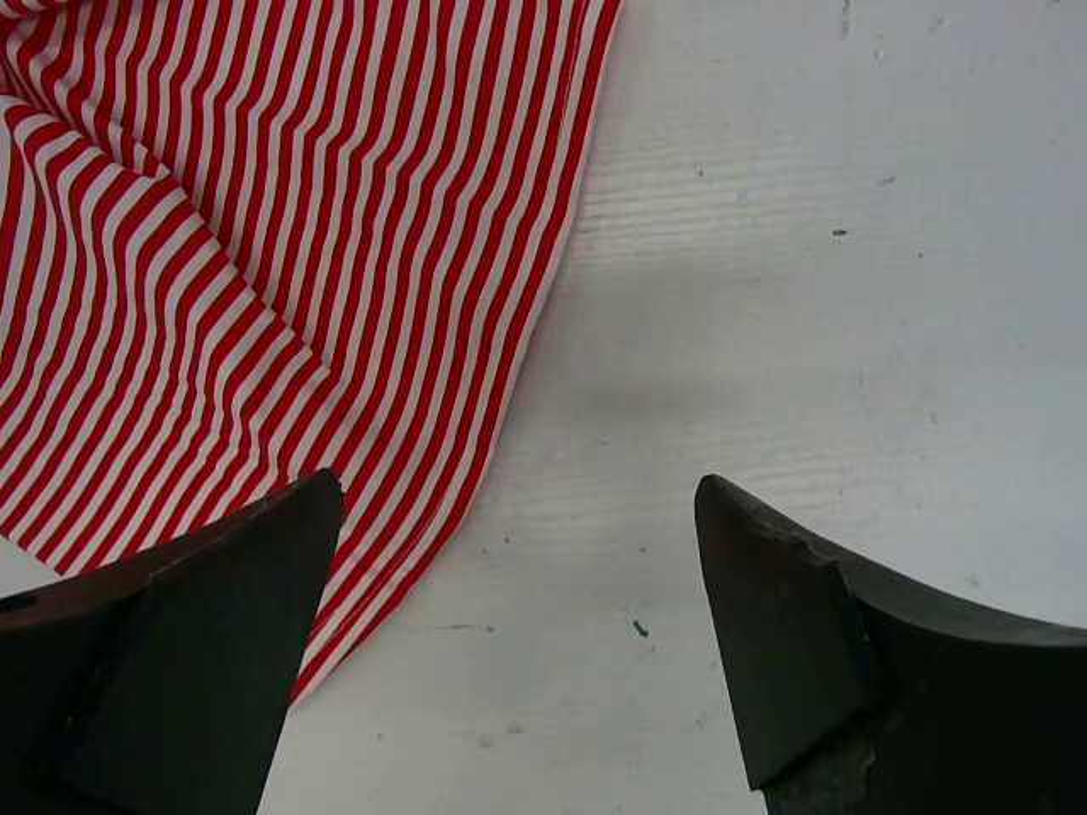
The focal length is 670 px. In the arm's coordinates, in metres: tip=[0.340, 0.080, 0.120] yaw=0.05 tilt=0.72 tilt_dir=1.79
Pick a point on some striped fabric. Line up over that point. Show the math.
Striped fabric: pixel (289, 216)
Going straight down, the gripper lands at: (569, 412)
Offset right in the image ~ -0.106 m
Offset up in the image ~ 0.072 m
Image right, in the arm's axes = (cos(yaw), sin(yaw)) = (cos(0.05), sin(0.05)) = (0.999, 0.050)
Image up, in the arm's axes = (-sin(yaw), cos(yaw)) = (-0.050, 0.999)
Move = offset right * image right + offset up * image up = -0.106 * (0.999, 0.050) + 0.072 * (-0.050, 0.999) = (-0.109, 0.067) m
Goal = tip + move = (0.340, 0.080) + (-0.109, 0.067) = (0.231, 0.147) m
Distance to move = sqrt((-0.109)**2 + 0.067**2) = 0.128 m
Lined up before the move (within 0.02 m)? 0.128 >= 0.02, so no
